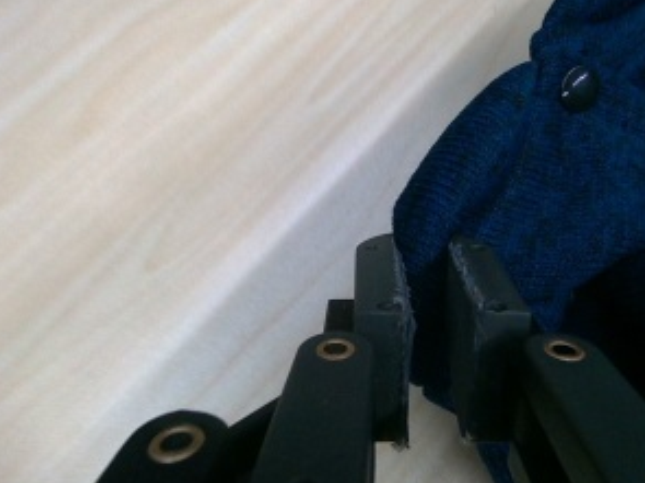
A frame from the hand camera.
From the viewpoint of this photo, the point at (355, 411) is 2 inches away.
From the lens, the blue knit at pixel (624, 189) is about 4 inches away.
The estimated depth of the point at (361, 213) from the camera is 8 inches.
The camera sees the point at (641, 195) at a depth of 4 inches.
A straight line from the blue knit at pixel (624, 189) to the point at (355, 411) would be 3 inches long.
